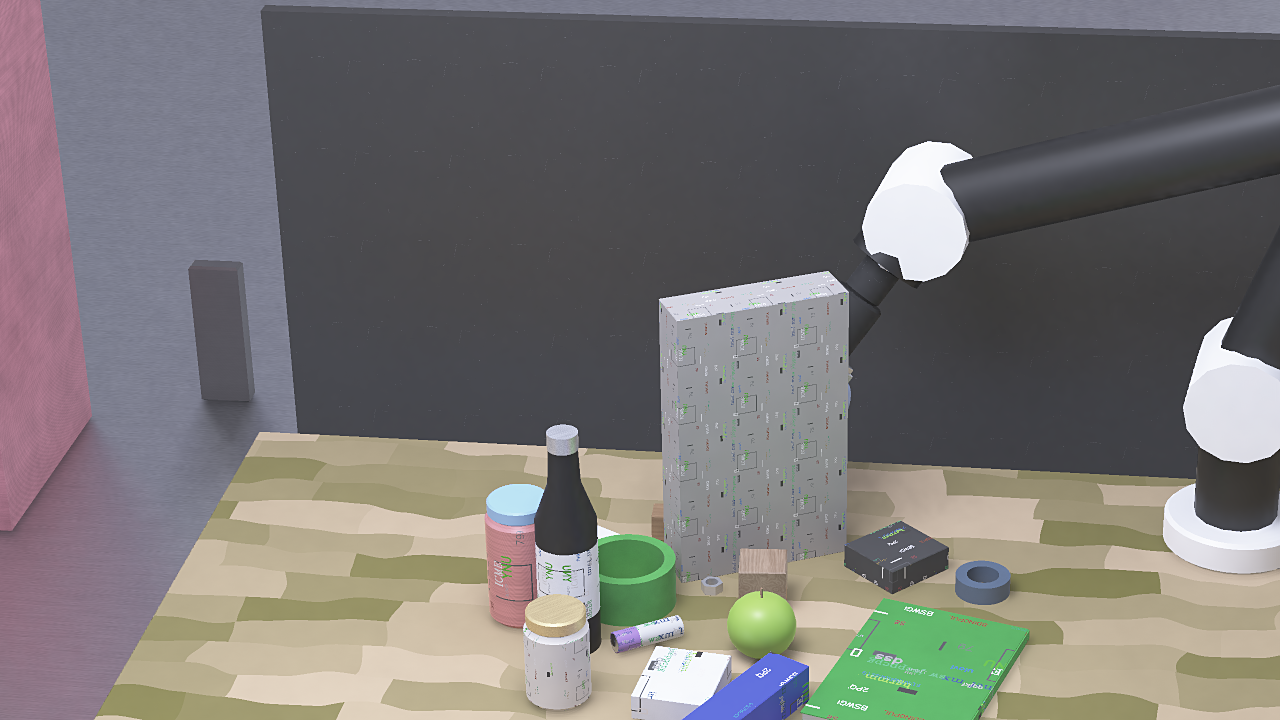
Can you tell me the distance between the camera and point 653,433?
3259mm

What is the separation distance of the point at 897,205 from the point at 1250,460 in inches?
17.08

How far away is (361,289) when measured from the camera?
3.23 m

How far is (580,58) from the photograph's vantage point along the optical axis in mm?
3064

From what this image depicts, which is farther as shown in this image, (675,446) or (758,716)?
(675,446)

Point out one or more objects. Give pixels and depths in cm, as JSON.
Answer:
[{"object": "battery", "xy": [647, 634], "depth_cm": 269.7}]

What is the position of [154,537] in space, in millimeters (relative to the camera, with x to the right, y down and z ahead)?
(-724, 265, 4167)

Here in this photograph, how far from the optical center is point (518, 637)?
8.951ft

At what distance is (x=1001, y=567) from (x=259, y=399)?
6.672 ft

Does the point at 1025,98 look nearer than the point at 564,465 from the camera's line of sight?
No

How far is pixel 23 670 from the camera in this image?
12.620 feet

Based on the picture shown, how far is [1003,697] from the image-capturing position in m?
2.61

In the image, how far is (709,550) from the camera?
9.205 feet

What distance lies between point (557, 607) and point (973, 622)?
16.46 inches

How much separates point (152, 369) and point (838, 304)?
7.175 feet

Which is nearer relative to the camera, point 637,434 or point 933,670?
point 933,670

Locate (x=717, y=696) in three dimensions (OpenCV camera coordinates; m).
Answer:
(0.071, 0.308, 2.556)

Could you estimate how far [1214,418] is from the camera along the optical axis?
2.74 meters
